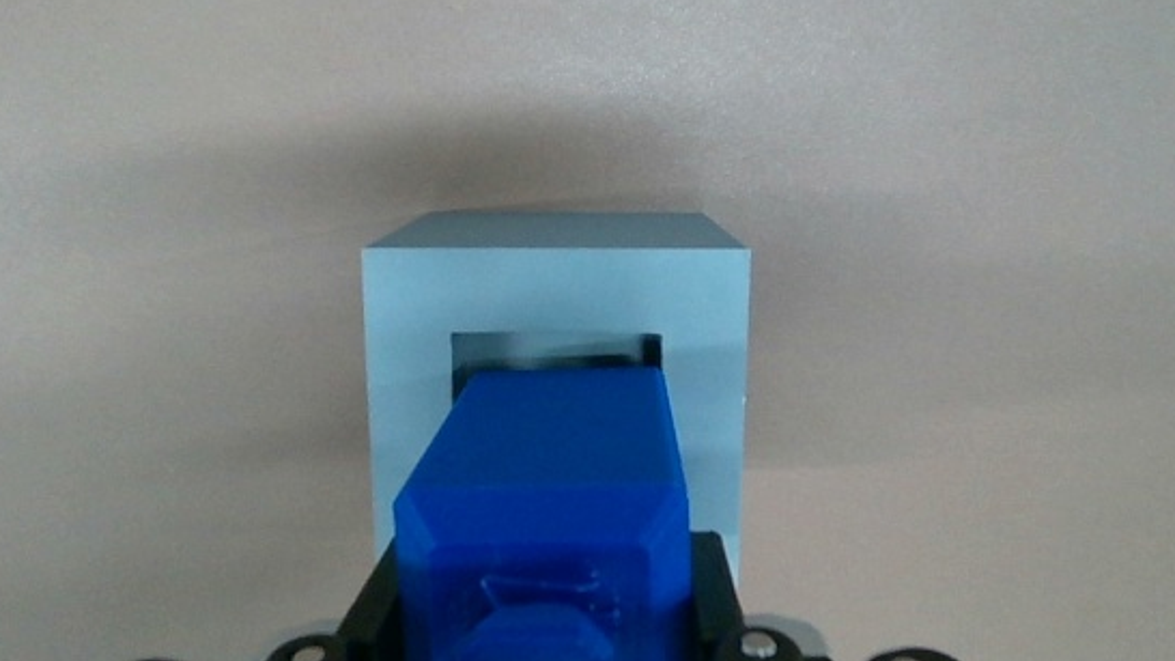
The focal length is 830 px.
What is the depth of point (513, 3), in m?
0.256
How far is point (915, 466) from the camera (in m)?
0.286
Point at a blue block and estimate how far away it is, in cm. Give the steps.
Pixel: (541, 513)
Edges: (400, 573), (688, 566)
Size in the image = sqrt((688 - 400)**2 + (573 - 566)**2) = 288 px
Physical size ~ 4.4 cm
Distance from the camera = focal length * physical size / size in the image = 830 * 4.4 / 288 = 12.7 cm
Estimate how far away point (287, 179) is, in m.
0.263
